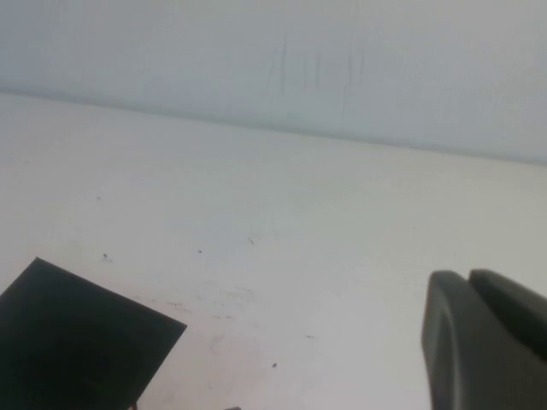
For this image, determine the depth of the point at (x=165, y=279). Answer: About 0.548 m.
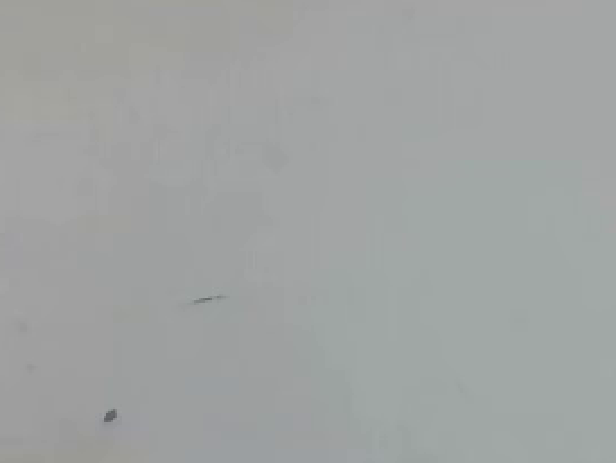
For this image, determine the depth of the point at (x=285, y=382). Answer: About 0.335 m.
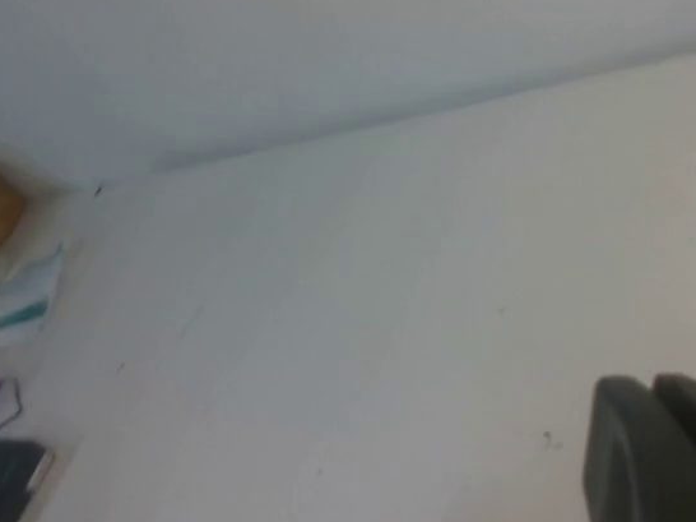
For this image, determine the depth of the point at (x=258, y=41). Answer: About 0.812 m.
